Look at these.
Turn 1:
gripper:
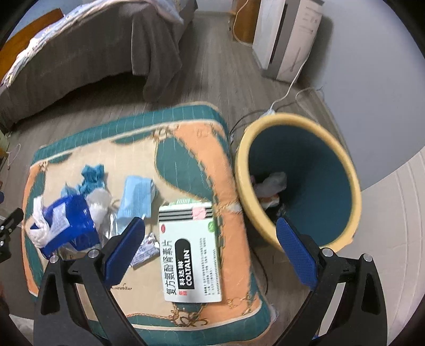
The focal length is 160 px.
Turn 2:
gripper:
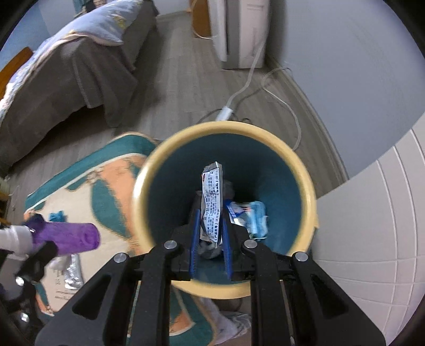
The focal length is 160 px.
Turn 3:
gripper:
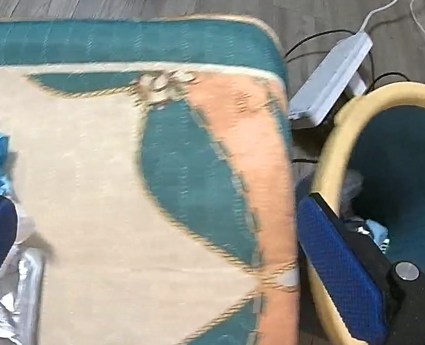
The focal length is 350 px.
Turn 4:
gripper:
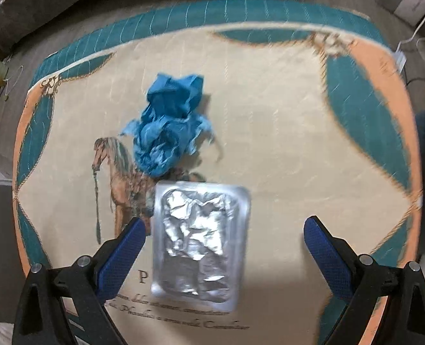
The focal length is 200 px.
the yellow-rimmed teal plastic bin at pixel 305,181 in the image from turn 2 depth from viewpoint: 21.3 centimeters
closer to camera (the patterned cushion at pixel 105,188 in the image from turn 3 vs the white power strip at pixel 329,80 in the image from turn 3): The patterned cushion
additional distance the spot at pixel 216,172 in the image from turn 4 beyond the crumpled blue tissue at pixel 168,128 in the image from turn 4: 2.3 centimeters
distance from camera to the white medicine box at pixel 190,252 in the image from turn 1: 17.9 centimeters
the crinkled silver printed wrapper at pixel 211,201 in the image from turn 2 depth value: 11.1 centimeters
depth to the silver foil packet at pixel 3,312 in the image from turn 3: 19.4 centimeters
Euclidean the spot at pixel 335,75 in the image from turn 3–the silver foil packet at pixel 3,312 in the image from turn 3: 51.8 centimeters
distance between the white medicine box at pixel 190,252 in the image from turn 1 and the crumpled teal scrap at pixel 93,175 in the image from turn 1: 19.9 centimeters
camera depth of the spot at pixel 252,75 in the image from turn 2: 72.4 centimeters
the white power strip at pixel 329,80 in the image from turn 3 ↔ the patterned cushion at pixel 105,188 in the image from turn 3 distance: 40.1 centimeters
